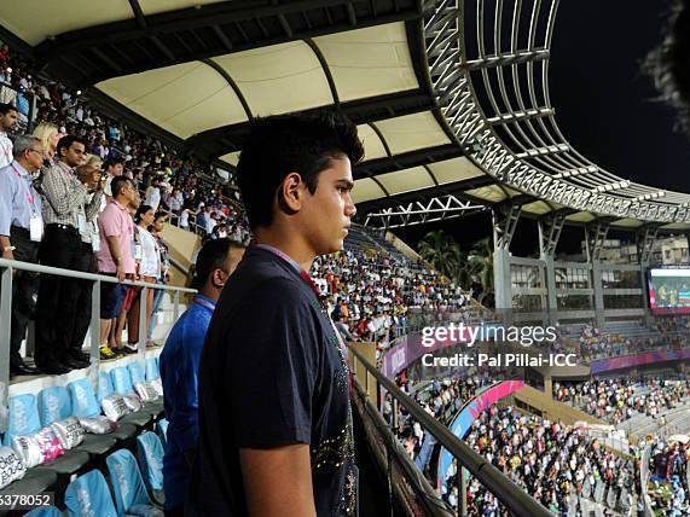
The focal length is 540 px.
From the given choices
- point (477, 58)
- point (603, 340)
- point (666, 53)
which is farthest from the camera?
point (603, 340)

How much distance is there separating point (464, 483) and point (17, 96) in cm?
917

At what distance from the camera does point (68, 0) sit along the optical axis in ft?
32.1

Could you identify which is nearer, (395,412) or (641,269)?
(395,412)

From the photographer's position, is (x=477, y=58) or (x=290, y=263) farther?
(x=477, y=58)

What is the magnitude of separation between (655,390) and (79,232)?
121 ft

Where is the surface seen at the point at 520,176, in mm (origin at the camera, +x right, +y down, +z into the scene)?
(7720, -3596, 24077)

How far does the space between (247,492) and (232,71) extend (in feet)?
45.8

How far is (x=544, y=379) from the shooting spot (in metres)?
26.9

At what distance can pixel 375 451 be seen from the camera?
12.3ft

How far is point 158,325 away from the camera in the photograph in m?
6.81

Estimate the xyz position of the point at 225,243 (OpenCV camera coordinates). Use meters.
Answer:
(-0.58, -0.07, 2.65)

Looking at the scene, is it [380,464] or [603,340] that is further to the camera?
[603,340]

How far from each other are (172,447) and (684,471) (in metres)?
29.0

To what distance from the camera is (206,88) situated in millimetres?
13988

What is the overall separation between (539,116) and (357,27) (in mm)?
9725

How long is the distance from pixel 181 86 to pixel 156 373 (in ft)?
32.5

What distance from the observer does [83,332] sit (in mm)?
4047

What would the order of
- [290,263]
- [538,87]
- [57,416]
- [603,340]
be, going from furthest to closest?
[603,340] > [538,87] > [57,416] > [290,263]

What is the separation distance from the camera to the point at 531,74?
1615cm

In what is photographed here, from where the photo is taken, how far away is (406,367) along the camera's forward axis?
16891 millimetres

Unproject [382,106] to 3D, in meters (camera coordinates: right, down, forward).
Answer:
(1.05, -4.28, 15.37)

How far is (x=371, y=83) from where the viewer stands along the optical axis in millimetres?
14568
